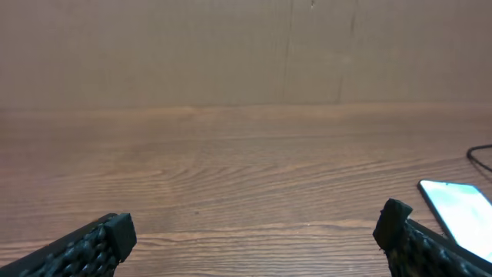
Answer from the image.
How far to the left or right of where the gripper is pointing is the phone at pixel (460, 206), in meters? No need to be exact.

0.28 meters to the right.

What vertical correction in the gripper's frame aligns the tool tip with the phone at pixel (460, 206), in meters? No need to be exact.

0.15 meters down.

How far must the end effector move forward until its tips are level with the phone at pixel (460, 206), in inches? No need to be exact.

7 inches.

